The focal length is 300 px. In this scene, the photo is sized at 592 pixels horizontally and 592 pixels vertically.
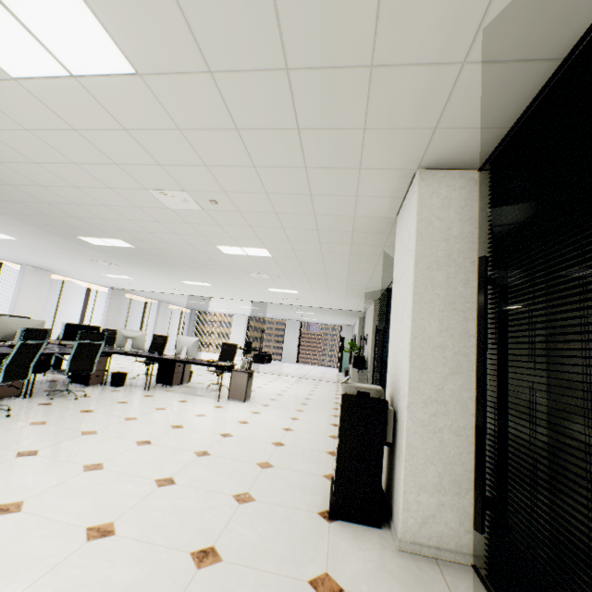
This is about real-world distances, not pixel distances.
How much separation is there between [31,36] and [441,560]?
430 cm

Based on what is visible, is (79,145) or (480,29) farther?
(79,145)

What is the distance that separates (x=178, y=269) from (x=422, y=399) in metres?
7.36

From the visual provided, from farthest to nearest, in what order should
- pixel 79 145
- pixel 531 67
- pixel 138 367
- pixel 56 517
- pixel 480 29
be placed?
pixel 138 367
pixel 79 145
pixel 56 517
pixel 531 67
pixel 480 29

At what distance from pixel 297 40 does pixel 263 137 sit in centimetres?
86

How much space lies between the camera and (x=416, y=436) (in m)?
2.25

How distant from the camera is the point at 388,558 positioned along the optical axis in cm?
203

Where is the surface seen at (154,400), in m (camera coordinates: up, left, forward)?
(-2.01, 2.72, 5.71)

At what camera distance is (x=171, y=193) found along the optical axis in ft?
11.9

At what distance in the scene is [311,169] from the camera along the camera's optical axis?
9.19 ft

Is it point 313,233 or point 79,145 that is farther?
point 313,233

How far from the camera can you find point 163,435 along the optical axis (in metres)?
3.88

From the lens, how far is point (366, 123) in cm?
215

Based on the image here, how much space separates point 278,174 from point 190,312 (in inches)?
814

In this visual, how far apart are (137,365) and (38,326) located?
4.86m

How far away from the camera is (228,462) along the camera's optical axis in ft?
10.7

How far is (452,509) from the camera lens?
2137mm

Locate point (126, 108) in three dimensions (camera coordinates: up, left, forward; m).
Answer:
(1.44, 1.31, 2.28)

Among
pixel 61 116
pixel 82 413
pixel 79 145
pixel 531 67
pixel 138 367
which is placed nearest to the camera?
pixel 531 67

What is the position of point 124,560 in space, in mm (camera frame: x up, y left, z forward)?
(-1567, 1018, 1756)

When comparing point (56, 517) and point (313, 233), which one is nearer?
point (56, 517)

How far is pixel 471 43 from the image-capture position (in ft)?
5.03

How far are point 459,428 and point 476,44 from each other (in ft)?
7.93
